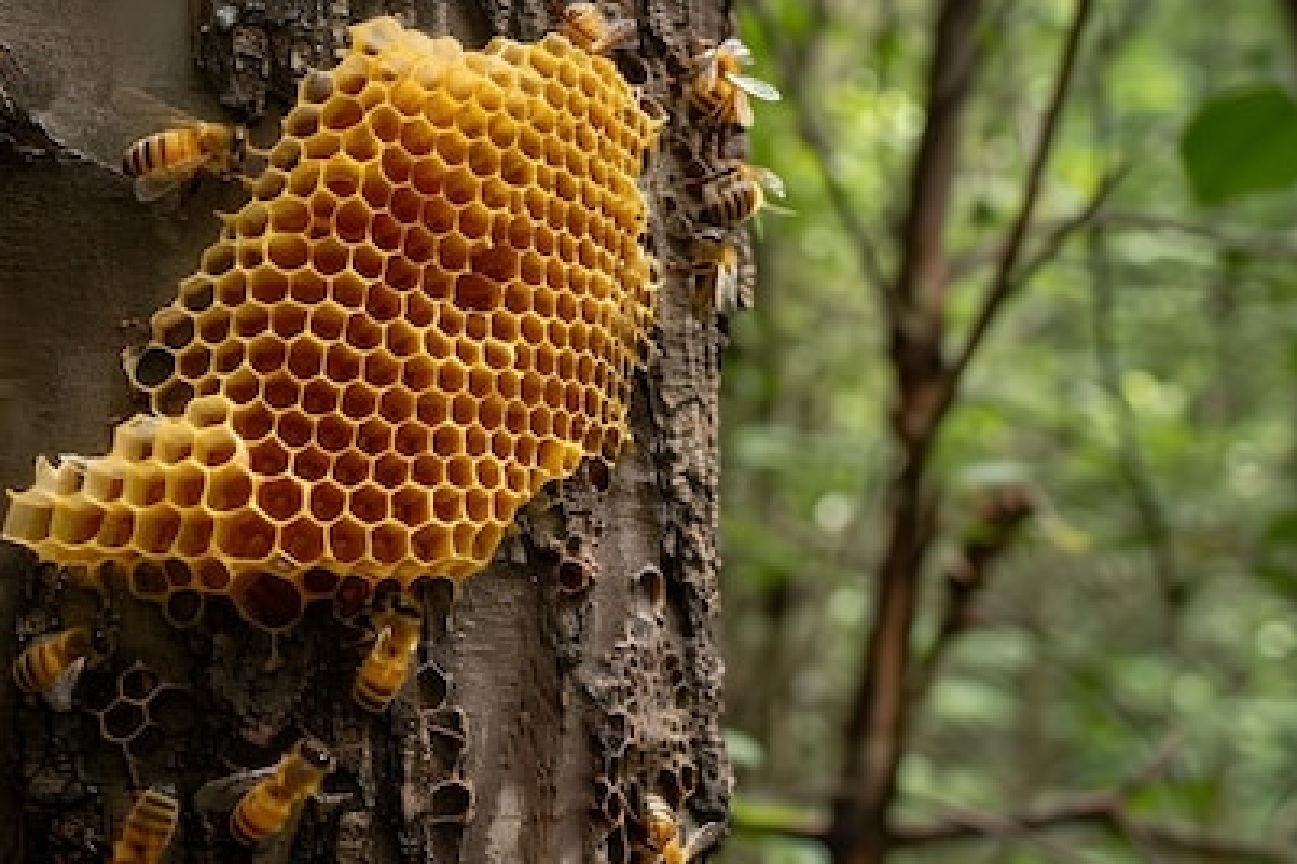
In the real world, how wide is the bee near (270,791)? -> 0.7 centimetres.
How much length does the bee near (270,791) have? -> 1.5 centimetres.
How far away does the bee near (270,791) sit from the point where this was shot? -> 25.1 centimetres.
